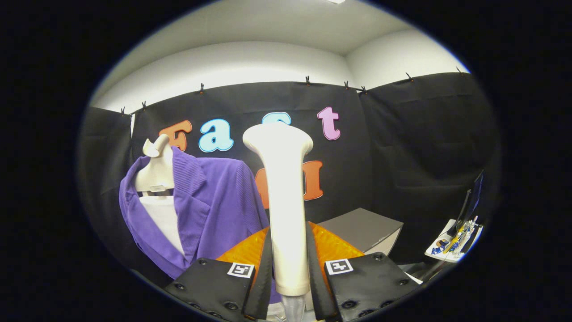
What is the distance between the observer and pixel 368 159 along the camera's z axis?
3.791ft

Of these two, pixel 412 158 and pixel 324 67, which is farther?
pixel 324 67

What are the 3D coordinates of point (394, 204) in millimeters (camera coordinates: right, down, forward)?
(918, 377, 1002)

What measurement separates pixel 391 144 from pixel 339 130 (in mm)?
487

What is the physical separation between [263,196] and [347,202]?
686 millimetres

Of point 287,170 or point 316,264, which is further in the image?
point 287,170

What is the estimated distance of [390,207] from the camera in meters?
1.03

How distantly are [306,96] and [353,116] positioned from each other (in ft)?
1.49

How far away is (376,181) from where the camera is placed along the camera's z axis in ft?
3.79

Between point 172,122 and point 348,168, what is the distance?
1.41 m

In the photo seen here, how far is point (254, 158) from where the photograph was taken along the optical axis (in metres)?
0.92

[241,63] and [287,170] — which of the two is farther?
[241,63]

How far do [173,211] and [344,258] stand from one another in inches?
12.93

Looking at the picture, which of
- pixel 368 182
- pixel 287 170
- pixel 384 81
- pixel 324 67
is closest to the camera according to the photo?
pixel 287 170

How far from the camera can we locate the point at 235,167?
289 millimetres

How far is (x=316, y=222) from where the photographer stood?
3.492 feet

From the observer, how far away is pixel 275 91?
0.94 meters

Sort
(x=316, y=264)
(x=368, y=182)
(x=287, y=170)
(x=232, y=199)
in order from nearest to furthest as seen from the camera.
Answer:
(x=316, y=264), (x=287, y=170), (x=232, y=199), (x=368, y=182)

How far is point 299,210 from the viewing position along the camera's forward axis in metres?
0.13

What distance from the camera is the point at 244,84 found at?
88.6cm

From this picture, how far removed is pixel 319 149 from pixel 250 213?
84.0 centimetres

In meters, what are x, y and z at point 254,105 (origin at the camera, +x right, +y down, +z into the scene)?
(-0.241, -0.481, 0.903)

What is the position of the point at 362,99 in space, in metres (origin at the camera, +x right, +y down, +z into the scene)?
(0.715, -0.753, 1.162)
